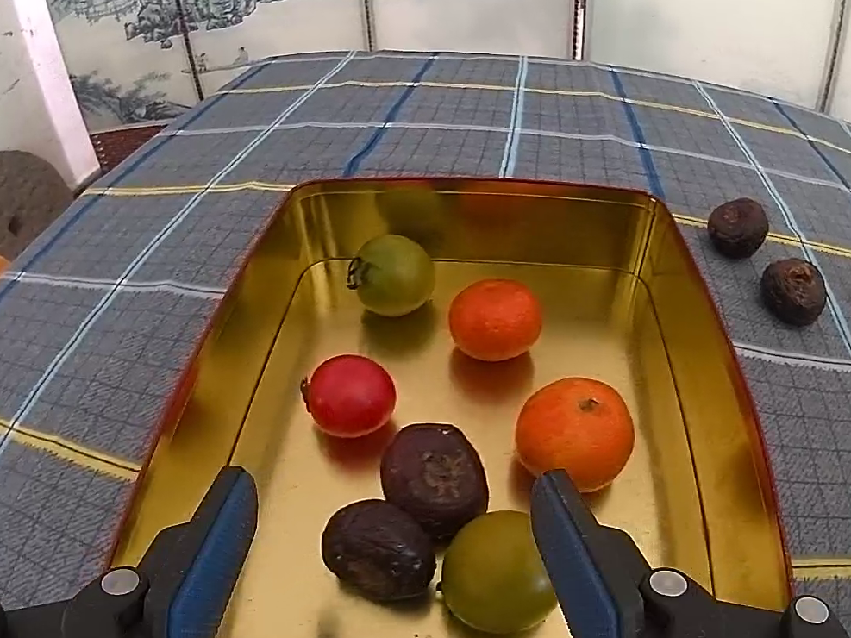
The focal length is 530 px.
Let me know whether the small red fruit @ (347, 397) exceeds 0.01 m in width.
Yes.

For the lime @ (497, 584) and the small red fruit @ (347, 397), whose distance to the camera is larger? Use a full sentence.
Comparing how far the lime @ (497, 584) and the small red fruit @ (347, 397) are from the camera, the farther is the small red fruit.

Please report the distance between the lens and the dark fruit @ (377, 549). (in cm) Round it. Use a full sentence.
The dark fruit @ (377, 549) appears at a camera distance of 14 cm.

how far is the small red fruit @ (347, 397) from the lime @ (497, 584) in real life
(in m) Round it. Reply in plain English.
Straight-line distance, the lime @ (497, 584) to the small red fruit @ (347, 397): 0.08 m.

